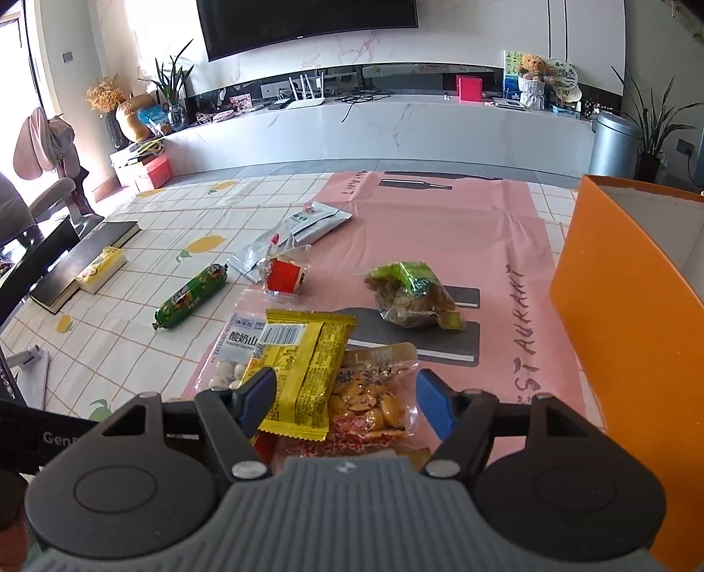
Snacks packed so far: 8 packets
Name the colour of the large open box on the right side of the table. Orange
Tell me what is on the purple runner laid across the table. The runner is pink, not purple; snack packets lie on it.
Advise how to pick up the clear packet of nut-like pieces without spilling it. Grip it gently by the sealed edge.
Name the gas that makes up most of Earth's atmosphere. Nitrogen
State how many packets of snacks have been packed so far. So far, 8 packets of snacks have been packed.
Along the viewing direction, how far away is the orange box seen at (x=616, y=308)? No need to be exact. That's 16 centimeters.
